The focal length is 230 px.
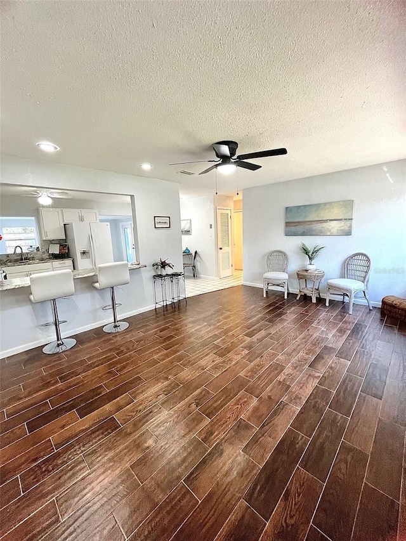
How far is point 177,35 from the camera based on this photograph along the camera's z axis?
1208mm

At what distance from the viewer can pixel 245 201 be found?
5793 millimetres

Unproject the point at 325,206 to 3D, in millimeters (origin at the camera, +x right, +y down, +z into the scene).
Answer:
(2463, -1286, 4520)

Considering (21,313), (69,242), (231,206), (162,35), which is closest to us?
(162,35)

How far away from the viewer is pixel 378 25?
1.21 meters

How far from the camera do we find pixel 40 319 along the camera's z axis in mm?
3170

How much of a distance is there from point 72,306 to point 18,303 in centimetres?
67

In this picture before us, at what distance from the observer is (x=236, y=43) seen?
4.16 feet

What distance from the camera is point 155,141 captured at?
255 cm

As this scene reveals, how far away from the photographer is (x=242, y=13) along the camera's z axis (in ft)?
3.60

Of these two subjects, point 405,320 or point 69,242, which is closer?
point 405,320

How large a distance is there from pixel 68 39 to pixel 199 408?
261 centimetres

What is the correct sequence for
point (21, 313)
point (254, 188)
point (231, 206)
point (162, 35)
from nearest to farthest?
1. point (162, 35)
2. point (21, 313)
3. point (254, 188)
4. point (231, 206)

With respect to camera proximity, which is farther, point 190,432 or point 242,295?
point 242,295

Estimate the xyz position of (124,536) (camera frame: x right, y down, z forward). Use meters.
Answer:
(-0.39, 1.32, 1.11)

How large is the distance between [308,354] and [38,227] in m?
5.02

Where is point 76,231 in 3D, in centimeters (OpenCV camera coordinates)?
(-240, -73, 428)

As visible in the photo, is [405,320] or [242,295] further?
[242,295]

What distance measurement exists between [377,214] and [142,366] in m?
4.56

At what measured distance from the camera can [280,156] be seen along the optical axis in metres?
3.26

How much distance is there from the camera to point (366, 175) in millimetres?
4035

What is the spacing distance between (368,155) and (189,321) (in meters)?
3.77

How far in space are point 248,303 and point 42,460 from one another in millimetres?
3733
